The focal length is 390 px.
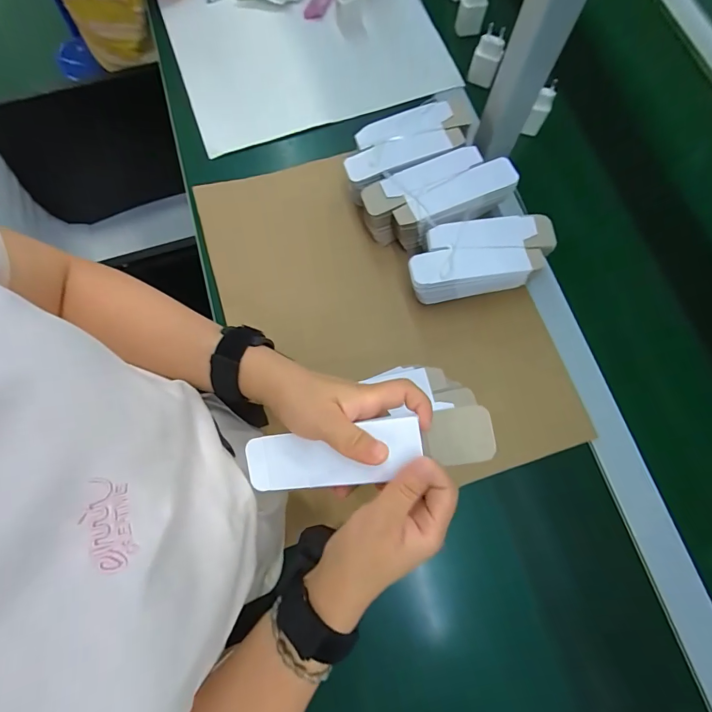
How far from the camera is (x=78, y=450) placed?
6.47 inches

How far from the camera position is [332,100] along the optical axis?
746mm

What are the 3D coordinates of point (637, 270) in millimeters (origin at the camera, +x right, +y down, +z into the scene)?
(507, -154, 699)

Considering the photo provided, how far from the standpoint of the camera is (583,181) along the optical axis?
648 mm

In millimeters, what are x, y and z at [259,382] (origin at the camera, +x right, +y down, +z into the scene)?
(-71, 19, 286)

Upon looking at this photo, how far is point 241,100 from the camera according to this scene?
0.75 metres

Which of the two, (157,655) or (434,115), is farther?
(434,115)

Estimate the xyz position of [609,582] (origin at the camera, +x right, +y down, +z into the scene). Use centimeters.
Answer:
(30.7, 27.5, 47.2)

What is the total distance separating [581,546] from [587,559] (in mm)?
14

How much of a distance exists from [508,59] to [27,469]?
55.7 cm

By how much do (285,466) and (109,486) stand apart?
0.427ft

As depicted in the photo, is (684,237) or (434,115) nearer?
(434,115)

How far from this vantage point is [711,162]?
1.986 ft

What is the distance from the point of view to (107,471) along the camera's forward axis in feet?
0.57

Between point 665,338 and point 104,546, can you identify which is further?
point 665,338

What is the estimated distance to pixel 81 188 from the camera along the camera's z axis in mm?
920

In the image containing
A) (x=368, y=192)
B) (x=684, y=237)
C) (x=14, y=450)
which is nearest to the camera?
(x=14, y=450)

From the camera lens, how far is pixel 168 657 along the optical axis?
0.541 feet

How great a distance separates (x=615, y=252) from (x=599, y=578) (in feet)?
1.76

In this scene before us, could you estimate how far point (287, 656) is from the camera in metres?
0.24

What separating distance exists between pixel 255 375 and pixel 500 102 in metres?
0.46

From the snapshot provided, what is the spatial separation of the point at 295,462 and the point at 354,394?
6.7cm

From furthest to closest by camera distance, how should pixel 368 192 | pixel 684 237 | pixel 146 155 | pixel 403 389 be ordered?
1. pixel 146 155
2. pixel 684 237
3. pixel 368 192
4. pixel 403 389
